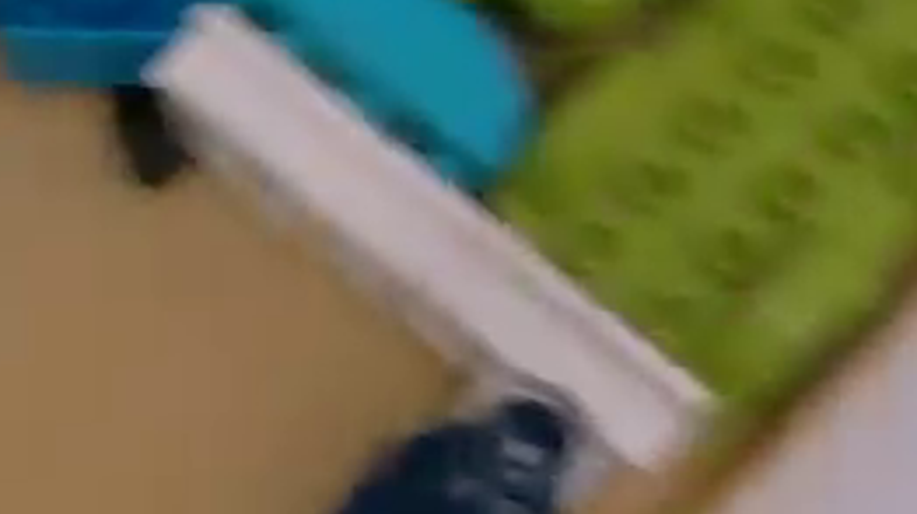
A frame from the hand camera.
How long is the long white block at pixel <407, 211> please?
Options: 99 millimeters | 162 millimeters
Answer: 99 millimeters
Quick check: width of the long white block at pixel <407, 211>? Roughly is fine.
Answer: 19 millimeters.
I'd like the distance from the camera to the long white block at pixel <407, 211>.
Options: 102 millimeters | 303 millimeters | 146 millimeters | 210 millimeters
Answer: 210 millimeters
